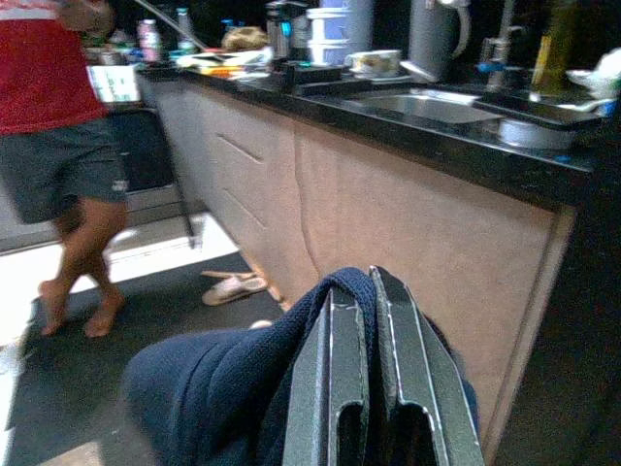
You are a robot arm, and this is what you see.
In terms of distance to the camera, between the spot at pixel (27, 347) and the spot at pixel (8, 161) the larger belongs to the spot at pixel (27, 347).
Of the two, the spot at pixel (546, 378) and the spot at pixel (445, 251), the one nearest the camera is the spot at pixel (546, 378).
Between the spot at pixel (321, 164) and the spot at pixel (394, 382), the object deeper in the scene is the spot at pixel (321, 164).
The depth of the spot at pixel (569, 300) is 19.9 inches.
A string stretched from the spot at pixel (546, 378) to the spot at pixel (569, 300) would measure 5.2 inches.
